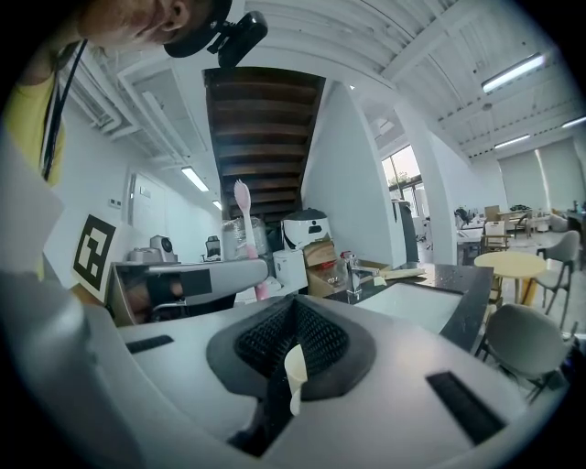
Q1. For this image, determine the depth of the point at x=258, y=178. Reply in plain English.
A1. The point at x=258, y=178 lies at roughly 2.1m from the camera.

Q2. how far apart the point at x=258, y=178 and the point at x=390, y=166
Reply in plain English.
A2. The point at x=390, y=166 lies at a distance from the point at x=258, y=178 of about 7.7m.

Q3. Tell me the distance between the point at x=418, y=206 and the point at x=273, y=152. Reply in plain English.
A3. The 3D distance between the point at x=418, y=206 and the point at x=273, y=152 comes to 6.7m.

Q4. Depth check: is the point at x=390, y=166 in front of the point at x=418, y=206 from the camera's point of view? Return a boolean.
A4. False

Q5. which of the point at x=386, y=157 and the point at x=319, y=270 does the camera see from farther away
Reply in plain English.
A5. In this photo, of the point at x=386, y=157 and the point at x=319, y=270, the more distant one is the point at x=386, y=157.

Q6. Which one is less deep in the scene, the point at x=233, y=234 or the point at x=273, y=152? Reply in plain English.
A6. In this photo, of the point at x=233, y=234 and the point at x=273, y=152, the one closer to the camera is the point at x=233, y=234.

